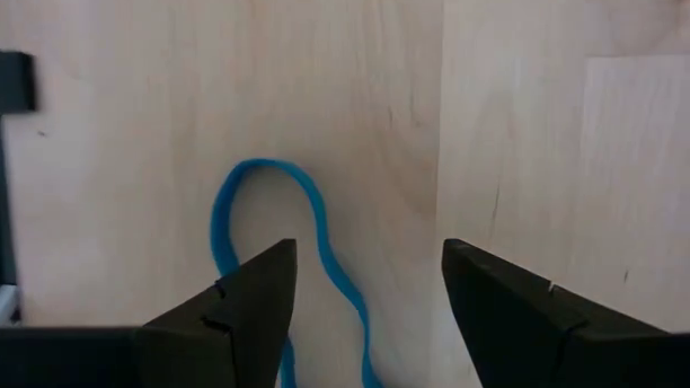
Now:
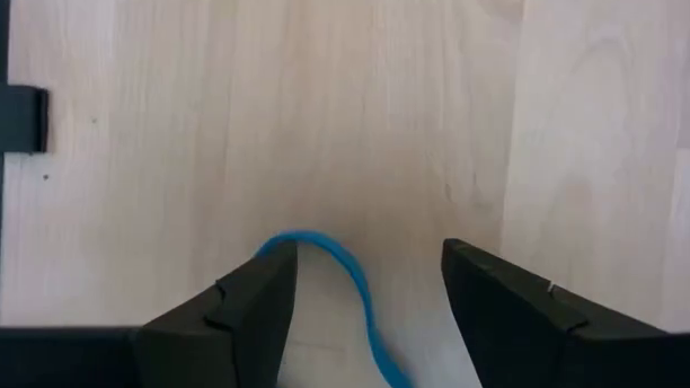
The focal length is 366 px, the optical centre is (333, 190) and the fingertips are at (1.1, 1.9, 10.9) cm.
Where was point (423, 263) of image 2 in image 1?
[372, 185]
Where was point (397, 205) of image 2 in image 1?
[346, 131]
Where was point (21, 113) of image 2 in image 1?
[12, 77]
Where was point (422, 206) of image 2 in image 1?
[367, 130]
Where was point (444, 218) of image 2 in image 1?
[388, 138]
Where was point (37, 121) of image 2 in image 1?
[26, 83]
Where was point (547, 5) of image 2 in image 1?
out of view
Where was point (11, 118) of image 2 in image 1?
[4, 82]
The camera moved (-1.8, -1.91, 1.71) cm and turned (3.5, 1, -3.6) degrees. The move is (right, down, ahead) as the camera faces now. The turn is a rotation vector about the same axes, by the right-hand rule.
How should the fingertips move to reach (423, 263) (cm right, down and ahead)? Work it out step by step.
Match in image 1: (372, 185)
Lens distortion: small
With the camera's turn undone = (372, 185) rotated by (-3.5, -1, 3.6) degrees = (365, 210)
Shift in x = 365 - 423 = -58 px
Pixels from centre = 365 - 333 = 32 px
Depth = (focal length * move right - pixels from centre * move ahead) / shift = (366 * (-1.8) - 32 * 1.71) / (-58) = (-658.8 - 54.72) / (-58) = -713.52 / (-58) = 12.3 cm
Right of the camera = (x - centre x) * depth / focal length = (423 - 333) * 12.3 / 366 = 3.0 cm
Down from the camera = (y - centre y) * depth / focal length = (263 - 190) * 12.3 / 366 = 2.5 cm
From the fingertips = (right, down, depth) - fingertips = (3.0, 2.5, 12.3) - (1.1, 1.9, 10.9) = (1.9, 0.6, 1.4) cm
Is that point where the fingertips would close? maybe
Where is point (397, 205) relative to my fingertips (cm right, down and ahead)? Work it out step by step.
Match in image 1: (346, 131)
Lens distortion: small
With the camera's turn undone = (346, 131) rotated by (-3.5, -1, 3.6) degrees = (342, 154)
Shift in x = 342 - 397 = -55 px
Pixels from centre = 342 - 333 = 9 px
Depth = (focal length * move right - pixels from centre * move ahead) / shift = (366 * (-1.8) - 9 * 1.71) / (-55) = (-658.8 - 15.39) / (-55) = -674.19 / (-55) = 12.3 cm
Right of the camera = (x - centre x) * depth / focal length = (397 - 333) * 12.3 / 366 = 2.2 cm
Down from the camera = (y - centre y) * depth / focal length = (205 - 190) * 12.3 / 366 = 0.5 cm
From the fingertips = (right, down, depth) - fingertips = (2.2, 0.5, 12.3) - (1.1, 1.9, 10.9) = (1.1, -1.4, 1.4) cm
Is that point where the fingertips would close? no
